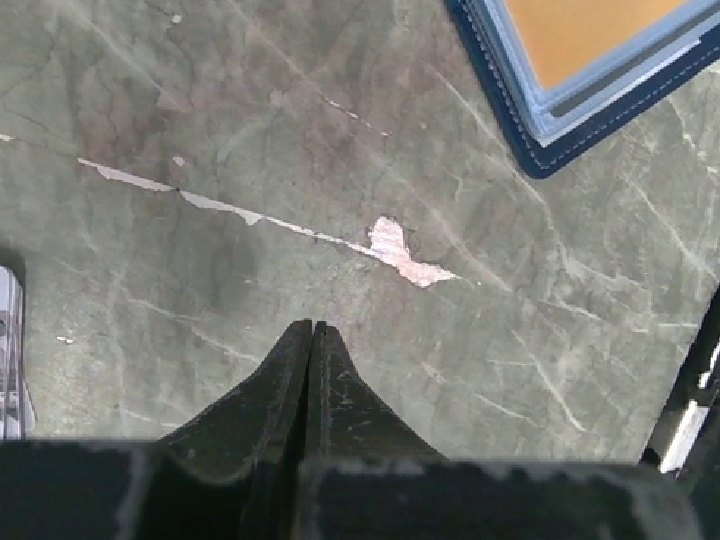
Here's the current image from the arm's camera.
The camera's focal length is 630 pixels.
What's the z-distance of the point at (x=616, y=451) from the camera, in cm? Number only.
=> 24.1
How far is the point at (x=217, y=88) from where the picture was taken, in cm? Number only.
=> 16.8
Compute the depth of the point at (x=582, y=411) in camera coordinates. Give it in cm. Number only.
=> 23.1
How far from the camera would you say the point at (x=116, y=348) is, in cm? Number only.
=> 17.8
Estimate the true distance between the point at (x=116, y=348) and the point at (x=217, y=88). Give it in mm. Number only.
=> 78
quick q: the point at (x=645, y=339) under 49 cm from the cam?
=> Yes
